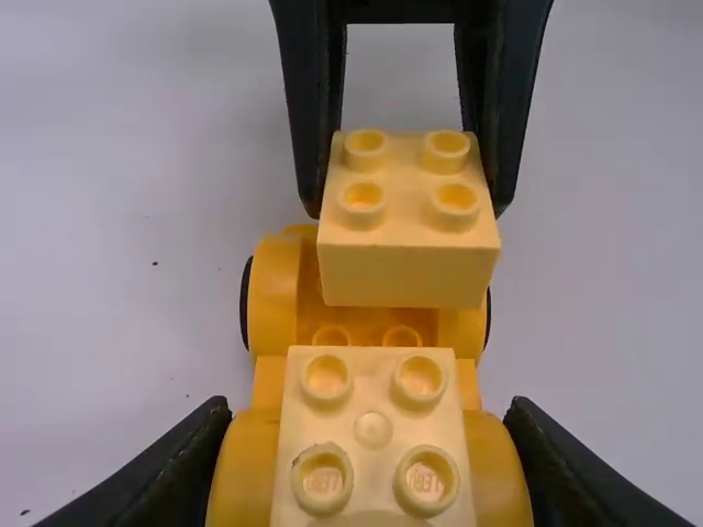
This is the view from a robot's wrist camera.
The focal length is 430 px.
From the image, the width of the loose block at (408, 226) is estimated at 3.3 cm.
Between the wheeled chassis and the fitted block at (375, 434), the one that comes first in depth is the fitted block.
